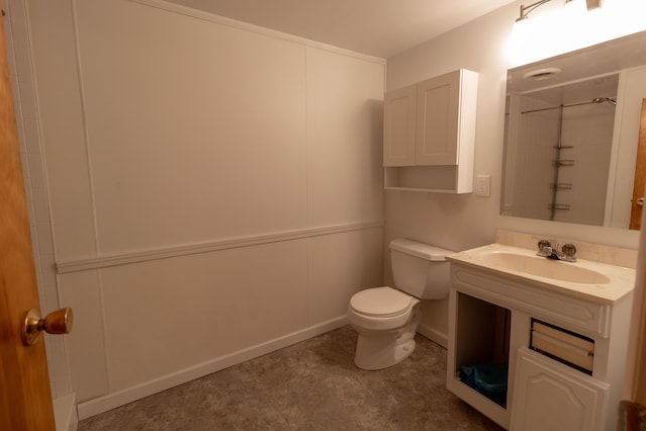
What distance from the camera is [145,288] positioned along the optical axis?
6.01ft

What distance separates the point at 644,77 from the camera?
1385 mm

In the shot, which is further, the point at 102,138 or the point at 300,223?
the point at 300,223

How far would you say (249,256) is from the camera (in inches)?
85.8

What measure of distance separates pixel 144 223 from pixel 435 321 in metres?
2.11

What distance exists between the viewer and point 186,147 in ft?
6.19

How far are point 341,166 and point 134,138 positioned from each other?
1414 mm

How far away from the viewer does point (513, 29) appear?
1.80 meters

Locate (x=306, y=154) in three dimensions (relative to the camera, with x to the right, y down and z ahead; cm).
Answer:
(-12, -45, 235)

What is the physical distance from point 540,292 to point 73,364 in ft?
7.50

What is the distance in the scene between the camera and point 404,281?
7.68 feet

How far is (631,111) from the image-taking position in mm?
1421

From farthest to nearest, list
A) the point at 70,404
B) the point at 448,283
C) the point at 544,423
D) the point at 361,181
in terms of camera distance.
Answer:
the point at 361,181, the point at 448,283, the point at 70,404, the point at 544,423

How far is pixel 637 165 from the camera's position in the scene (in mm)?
1418

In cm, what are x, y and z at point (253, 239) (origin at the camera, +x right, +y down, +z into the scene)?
(-47, 16, 217)

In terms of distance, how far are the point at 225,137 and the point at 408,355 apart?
1933mm

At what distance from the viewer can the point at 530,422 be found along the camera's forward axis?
1358 millimetres

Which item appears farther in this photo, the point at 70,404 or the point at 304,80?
the point at 304,80

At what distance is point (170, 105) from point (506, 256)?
2.06 metres

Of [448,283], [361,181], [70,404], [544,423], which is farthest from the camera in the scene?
[361,181]

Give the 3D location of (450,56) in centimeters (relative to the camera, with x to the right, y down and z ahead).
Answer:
(86, -108, 217)

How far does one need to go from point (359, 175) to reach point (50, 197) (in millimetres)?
1976

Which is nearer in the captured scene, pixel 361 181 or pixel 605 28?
pixel 605 28
